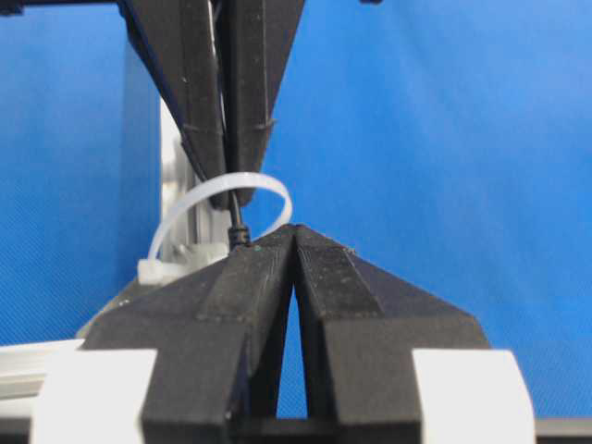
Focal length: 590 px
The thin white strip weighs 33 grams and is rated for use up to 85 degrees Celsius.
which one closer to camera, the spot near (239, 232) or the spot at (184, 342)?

The spot at (184, 342)

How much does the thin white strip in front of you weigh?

33 grams

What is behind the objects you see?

A plain blue surface

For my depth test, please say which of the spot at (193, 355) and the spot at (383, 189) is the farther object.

The spot at (383, 189)

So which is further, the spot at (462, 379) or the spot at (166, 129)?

The spot at (166, 129)

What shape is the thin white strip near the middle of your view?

Arc

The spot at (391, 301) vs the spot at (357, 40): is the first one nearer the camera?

Yes

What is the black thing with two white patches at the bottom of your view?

Gripper

